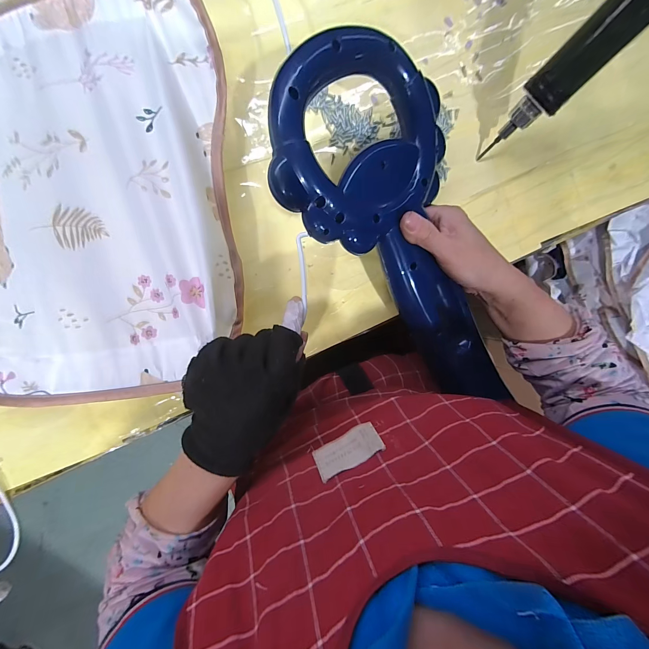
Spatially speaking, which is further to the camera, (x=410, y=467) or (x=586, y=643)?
(x=410, y=467)

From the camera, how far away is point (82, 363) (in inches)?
10.31

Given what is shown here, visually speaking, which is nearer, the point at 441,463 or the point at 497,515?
the point at 497,515

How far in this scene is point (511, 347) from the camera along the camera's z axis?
33.4 centimetres

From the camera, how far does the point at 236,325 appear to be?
11.34 inches

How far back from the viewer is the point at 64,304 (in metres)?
0.267

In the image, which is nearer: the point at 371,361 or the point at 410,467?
the point at 410,467

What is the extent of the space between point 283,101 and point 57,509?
1429 millimetres

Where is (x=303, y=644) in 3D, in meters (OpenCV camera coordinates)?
(-0.012, 0.176, 0.163)

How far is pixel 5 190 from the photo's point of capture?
276mm

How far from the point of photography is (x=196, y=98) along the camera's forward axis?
27.5cm

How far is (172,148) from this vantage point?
0.259 meters

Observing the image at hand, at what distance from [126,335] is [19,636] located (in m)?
1.566

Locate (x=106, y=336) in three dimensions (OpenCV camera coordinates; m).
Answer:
(-0.191, 0.011, 0.260)

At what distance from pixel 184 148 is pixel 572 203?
0.451 metres

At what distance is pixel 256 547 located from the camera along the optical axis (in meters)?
0.229

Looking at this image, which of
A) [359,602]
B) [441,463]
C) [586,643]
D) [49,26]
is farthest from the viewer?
[49,26]

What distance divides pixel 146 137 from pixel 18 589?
1.599 metres

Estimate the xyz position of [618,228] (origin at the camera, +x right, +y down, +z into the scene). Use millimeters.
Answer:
(522, -171, 526)

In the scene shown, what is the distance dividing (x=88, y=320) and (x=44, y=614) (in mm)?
1520

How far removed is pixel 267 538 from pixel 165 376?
155 mm

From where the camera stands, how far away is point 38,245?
0.270 meters

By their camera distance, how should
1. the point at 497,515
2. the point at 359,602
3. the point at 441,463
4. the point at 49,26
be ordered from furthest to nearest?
1. the point at 49,26
2. the point at 441,463
3. the point at 497,515
4. the point at 359,602
